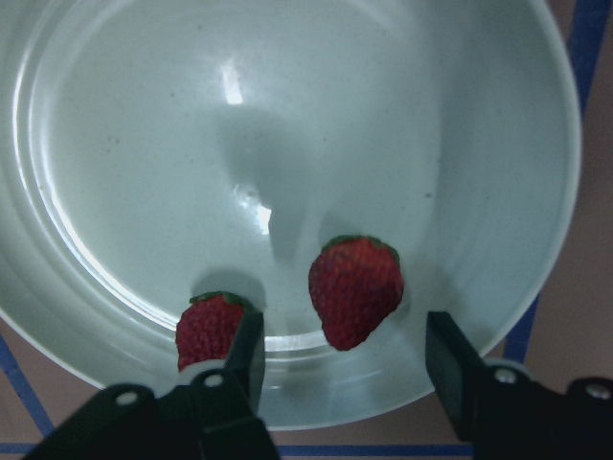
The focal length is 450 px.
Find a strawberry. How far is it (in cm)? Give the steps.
Position in the image: (356, 283)
Endpoints: (338, 236), (374, 328)
Apparent size = sqrt((374 - 338)^2 + (328 - 236)^2) = 99 px
Physical size: about 3.6 cm
Distance from the camera = focal length * physical size / apparent size = 450 * 3.6 / 99 = 16.4 cm
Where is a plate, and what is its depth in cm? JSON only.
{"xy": [192, 143], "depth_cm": 14.8}
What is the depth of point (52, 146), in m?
0.15
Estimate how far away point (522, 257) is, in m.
0.15
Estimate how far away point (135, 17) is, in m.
0.13
